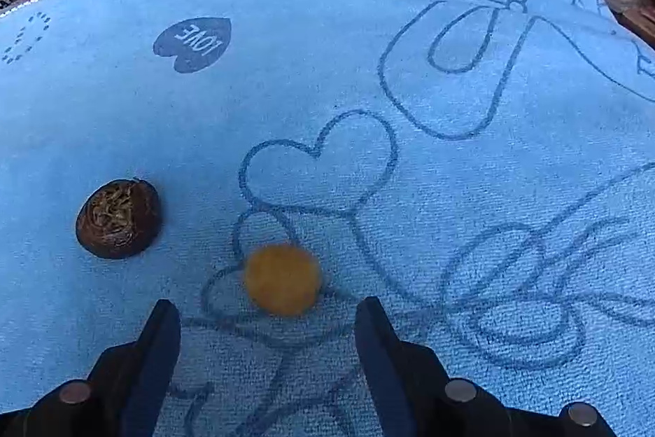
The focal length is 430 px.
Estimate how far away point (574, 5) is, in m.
0.263
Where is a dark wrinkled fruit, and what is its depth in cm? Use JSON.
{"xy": [122, 214], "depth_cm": 17.7}
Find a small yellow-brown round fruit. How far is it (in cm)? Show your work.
Position in the image: (280, 274)
Edges: (243, 280), (320, 280)
Size in the image = 320 - 243 = 77 px
Physical size ≈ 2.7 cm
Distance from the camera = focal length * physical size / size in the image = 430 * 2.7 / 77 = 15.1 cm
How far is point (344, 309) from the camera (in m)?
0.150
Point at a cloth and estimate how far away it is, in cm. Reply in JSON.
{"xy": [440, 113], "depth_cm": 20.6}
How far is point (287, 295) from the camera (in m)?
0.146
